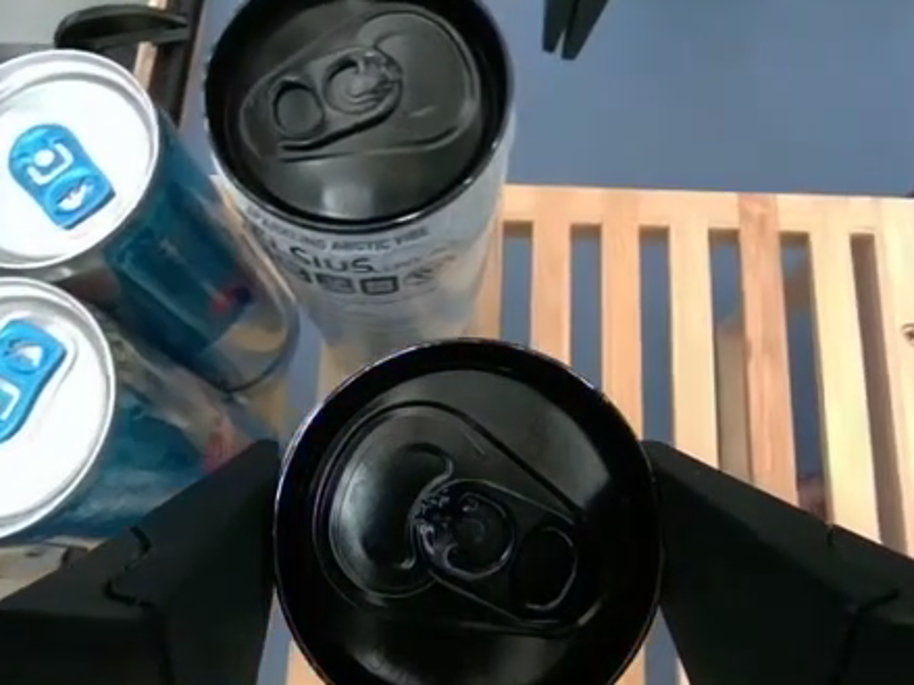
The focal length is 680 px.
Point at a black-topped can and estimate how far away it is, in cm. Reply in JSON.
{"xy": [467, 544], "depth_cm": 9.2}
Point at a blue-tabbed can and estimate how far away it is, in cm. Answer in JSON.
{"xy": [38, 429], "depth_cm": 12.4}
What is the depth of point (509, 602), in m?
0.091
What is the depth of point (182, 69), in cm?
48.4
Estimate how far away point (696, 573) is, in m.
0.086
